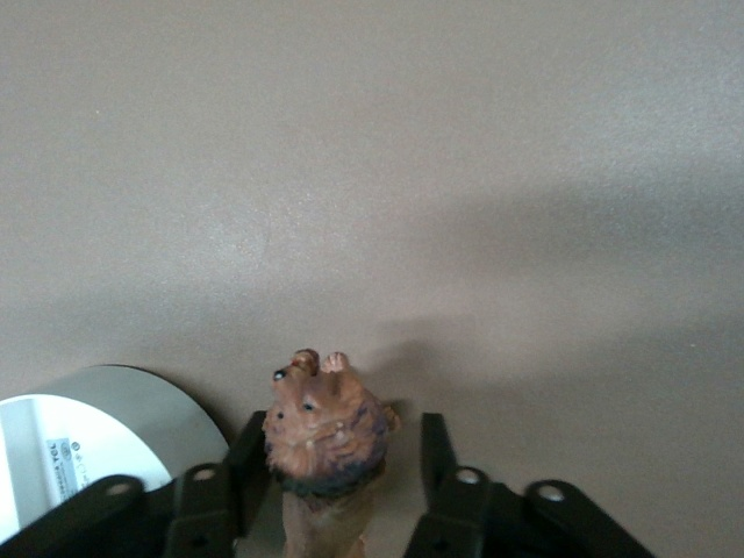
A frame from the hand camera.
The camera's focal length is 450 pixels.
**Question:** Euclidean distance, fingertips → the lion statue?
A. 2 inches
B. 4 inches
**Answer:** A.

